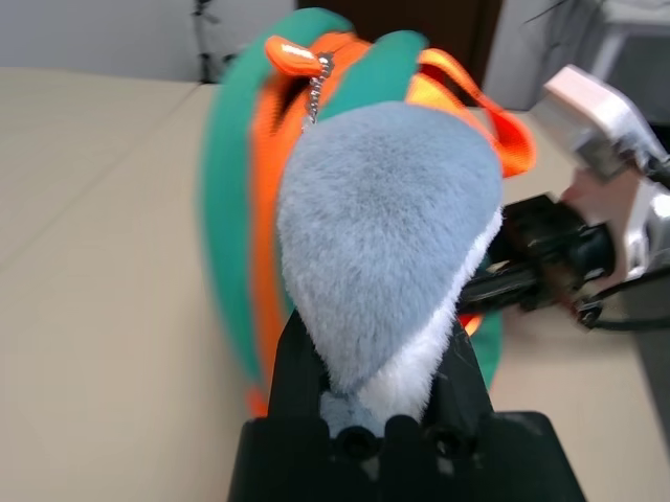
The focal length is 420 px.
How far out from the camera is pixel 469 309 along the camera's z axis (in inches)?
9.80

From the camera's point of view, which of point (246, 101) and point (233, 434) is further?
point (233, 434)

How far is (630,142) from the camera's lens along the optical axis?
6.66 inches

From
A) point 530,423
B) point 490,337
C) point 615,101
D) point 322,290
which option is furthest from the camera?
point 490,337

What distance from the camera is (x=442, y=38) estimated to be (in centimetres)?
151.4

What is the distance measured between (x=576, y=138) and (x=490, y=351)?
14.7 cm

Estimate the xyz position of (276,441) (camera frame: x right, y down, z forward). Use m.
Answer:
(-0.009, 0.029, 0.063)

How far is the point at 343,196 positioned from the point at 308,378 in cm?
4.1

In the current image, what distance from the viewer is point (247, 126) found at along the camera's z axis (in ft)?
0.54

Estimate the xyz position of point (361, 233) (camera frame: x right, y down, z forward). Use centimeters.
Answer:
(0.6, -0.4, 9.1)

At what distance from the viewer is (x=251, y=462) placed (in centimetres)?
6.0

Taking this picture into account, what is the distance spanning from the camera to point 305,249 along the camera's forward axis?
93 mm

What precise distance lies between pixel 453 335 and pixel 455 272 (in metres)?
0.01

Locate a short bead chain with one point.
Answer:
(312, 90)

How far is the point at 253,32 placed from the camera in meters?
2.16

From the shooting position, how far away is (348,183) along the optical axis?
9.8cm
